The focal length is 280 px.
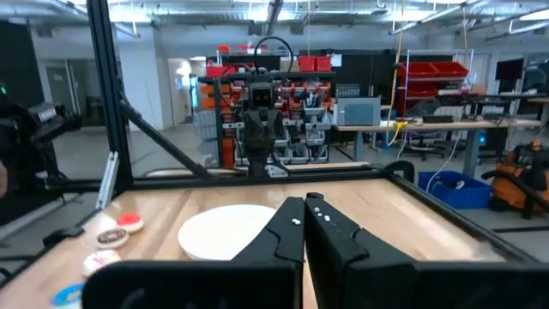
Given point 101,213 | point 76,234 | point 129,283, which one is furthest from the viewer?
point 101,213

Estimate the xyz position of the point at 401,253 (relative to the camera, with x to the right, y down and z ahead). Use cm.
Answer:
(2.7, 2.1, 5.9)

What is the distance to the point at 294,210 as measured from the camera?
8.6 cm

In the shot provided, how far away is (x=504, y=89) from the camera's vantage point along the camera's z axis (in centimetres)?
341.1

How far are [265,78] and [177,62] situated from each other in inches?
181.71

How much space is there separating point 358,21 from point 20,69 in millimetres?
4294

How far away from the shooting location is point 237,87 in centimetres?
225.6

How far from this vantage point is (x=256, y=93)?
0.608 metres

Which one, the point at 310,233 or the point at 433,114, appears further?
the point at 433,114

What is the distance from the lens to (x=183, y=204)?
614 mm

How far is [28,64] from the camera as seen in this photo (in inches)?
89.05

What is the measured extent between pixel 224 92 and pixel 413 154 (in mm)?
2624

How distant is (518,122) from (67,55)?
5777 mm

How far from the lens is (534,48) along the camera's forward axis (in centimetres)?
429.1

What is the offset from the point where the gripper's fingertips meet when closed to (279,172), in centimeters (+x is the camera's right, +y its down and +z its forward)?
(-0.2, 2.8, 66.0)

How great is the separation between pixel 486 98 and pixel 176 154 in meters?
3.591

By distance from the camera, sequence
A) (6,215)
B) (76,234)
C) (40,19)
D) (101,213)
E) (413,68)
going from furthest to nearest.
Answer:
1. (40,19)
2. (413,68)
3. (6,215)
4. (101,213)
5. (76,234)

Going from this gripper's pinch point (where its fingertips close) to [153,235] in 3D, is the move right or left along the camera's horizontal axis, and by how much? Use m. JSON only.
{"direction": "left", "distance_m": 0.227}

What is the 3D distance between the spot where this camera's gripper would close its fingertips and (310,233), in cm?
2.5

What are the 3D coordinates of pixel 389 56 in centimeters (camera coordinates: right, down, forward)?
(152.5, -132.9, 369.9)

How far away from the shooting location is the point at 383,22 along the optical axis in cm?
442.2

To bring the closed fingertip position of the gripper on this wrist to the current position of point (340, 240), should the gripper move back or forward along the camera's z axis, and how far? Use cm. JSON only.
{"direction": "back", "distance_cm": 4.3}

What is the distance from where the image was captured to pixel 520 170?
202.2cm

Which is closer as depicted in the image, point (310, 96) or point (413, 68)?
point (310, 96)

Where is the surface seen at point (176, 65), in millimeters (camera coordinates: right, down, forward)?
(-1692, -1520, 4683)

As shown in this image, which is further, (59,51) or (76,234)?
(59,51)

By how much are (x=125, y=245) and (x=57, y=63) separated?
5058mm
